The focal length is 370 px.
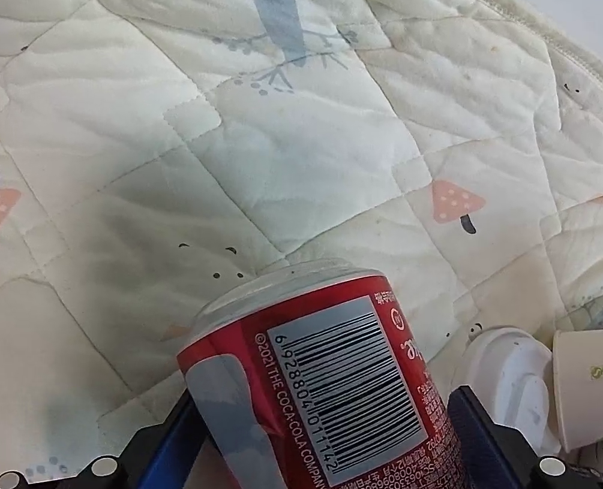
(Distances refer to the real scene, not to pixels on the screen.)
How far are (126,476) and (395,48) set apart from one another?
0.16m

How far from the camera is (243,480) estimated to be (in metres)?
0.07

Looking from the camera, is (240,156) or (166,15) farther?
(240,156)

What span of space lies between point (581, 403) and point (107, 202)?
0.795ft

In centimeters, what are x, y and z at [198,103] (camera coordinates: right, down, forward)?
(-4.0, -5.6, 13.4)

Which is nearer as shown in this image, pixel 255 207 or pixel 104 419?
pixel 104 419

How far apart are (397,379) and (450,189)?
0.12 metres

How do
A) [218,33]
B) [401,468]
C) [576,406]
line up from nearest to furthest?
1. [401,468]
2. [218,33]
3. [576,406]

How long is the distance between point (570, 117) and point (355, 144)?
0.369 ft

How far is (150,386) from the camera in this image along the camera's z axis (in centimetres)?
11.0

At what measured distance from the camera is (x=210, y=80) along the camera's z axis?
0.428 feet

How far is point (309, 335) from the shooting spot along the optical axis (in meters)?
0.07

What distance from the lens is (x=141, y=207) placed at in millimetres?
131

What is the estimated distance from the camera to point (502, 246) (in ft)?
0.59

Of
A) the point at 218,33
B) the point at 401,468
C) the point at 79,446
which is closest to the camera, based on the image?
the point at 401,468

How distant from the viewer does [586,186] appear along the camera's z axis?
174 mm

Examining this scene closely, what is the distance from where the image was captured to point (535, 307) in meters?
0.19

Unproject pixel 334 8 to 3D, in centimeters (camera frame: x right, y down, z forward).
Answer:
(0.9, -8.0, 10.7)

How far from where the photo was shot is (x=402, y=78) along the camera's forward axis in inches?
5.30

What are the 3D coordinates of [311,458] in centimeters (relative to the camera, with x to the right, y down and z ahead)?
(0.1, 4.4, 6.7)

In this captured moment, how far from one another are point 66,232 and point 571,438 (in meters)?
0.26

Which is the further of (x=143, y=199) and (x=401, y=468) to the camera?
(x=143, y=199)

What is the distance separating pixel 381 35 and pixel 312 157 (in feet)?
0.19
